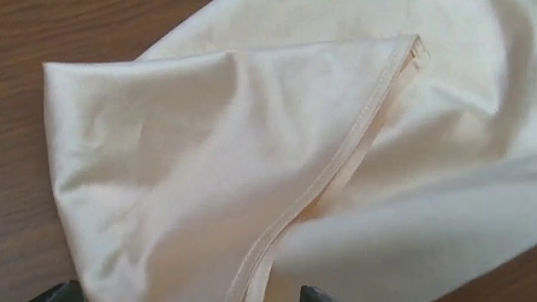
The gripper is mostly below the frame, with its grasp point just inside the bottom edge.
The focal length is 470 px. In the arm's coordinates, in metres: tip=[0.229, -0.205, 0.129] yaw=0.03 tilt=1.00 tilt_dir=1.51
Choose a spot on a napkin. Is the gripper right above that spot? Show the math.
Napkin: pixel (342, 131)
Spot straight below the gripper: (169, 296)
Error right in the image ≈ 0.095 m
Error up in the image ≈ 0.090 m
Image right, in the arm's axes = (cos(yaw), sin(yaw)) = (cos(0.03), sin(0.03)) = (1.000, 0.030)
Image up, in the arm's axes = (-sin(yaw), cos(yaw)) = (-0.030, 1.000)
Move = error right × image right + error up × image up = 0.095 × (1.000, 0.030) + 0.090 × (-0.030, 1.000) = (0.092, 0.093) m
New position = tip + move = (0.229, -0.205) + (0.092, 0.093) = (0.321, -0.112) m
Length of the move = √(0.092² + 0.093²) = 0.131 m
Lined up (within 0.02 m)? 0.131 ≥ 0.02, so no
